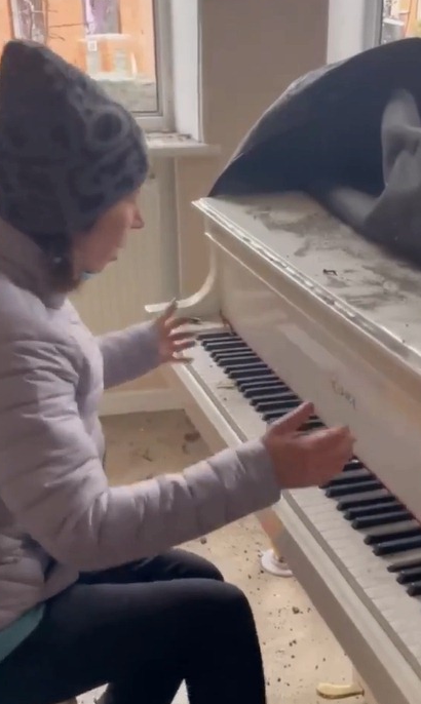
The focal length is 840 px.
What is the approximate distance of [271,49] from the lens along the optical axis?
2.44 meters

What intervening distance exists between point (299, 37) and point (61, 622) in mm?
1945

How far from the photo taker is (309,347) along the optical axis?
50.7 inches

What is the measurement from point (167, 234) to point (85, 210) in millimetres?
1727

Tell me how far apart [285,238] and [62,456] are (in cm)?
67

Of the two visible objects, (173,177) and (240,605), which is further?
(173,177)

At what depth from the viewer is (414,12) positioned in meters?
2.47

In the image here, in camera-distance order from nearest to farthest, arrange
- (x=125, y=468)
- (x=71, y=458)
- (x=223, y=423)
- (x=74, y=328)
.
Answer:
1. (x=71, y=458)
2. (x=74, y=328)
3. (x=223, y=423)
4. (x=125, y=468)

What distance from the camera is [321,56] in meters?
2.49

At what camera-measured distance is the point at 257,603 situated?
6.00 feet

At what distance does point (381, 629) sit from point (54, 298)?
1.71 feet

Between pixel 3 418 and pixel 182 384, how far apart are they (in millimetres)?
745

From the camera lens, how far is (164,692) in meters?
1.21

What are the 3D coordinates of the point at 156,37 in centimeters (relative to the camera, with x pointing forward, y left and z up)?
(272, 17, 99)

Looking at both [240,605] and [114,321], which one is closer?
[240,605]

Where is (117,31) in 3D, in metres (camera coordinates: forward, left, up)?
(2.68, 0.29, 1.00)

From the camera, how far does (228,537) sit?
83.0 inches

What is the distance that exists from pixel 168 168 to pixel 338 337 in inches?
63.9

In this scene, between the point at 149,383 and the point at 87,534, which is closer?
the point at 87,534

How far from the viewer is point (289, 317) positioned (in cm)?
136

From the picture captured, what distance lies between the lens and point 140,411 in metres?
2.85

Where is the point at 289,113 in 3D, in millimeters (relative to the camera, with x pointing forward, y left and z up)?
(1571, -145, 439)

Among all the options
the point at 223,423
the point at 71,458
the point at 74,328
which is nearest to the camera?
the point at 71,458
